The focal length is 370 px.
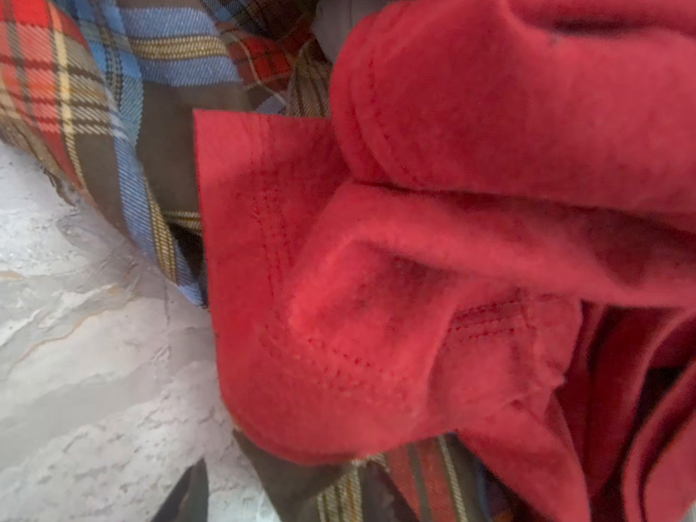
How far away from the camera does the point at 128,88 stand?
114mm

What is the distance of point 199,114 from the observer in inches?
4.25

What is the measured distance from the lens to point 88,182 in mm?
95

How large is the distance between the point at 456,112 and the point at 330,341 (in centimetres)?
5.0

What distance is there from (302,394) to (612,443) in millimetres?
124

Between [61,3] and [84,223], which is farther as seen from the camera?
[84,223]

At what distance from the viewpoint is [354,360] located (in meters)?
0.078

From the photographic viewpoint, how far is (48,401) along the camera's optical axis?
9.8 centimetres

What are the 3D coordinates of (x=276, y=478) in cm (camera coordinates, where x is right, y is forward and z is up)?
(-2.0, 9.7, -5.6)

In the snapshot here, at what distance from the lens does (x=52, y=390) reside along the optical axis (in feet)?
0.325

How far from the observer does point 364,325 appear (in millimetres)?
80

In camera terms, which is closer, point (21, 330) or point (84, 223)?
point (21, 330)

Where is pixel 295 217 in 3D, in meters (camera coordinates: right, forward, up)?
(-0.017, 0.112, 0.012)

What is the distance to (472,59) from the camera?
7.4 cm

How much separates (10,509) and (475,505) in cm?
13.4

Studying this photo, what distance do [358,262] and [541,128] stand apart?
0.131ft

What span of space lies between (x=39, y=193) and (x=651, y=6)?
17.1 centimetres

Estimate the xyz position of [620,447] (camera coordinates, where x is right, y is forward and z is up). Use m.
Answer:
(0.091, 0.142, -0.060)

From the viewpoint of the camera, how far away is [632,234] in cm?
9.3

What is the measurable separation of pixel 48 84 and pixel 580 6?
12.0cm
